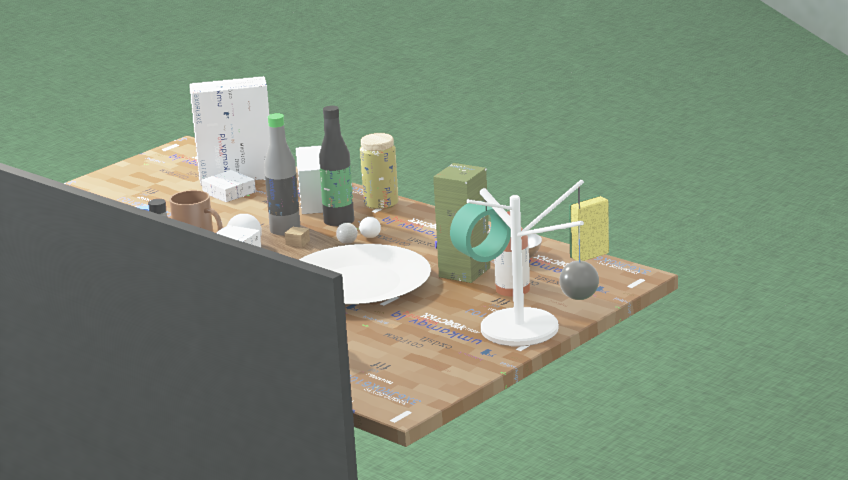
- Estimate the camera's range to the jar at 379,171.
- From the viewpoint of this photo, the jar at 379,171 is 393 cm away.
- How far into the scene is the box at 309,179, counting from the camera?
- The depth of the box at 309,179 is 394 cm.
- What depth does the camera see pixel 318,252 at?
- The distance from the camera to pixel 318,252 is 373 cm.
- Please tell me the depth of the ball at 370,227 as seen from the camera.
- From the viewpoint of this photo, the ball at 370,227 is 382 cm away.
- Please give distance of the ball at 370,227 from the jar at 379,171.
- The distance separating the ball at 370,227 and the jar at 379,171 is roughly 16 cm.
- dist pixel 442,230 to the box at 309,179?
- As the crow flies, pixel 442,230 to the box at 309,179 is 43 cm.
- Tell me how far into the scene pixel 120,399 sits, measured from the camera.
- In camera coordinates, pixel 120,399 has a depth of 337 cm.
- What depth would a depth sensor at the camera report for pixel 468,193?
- Looking through the camera, pixel 468,193 is about 356 cm away.
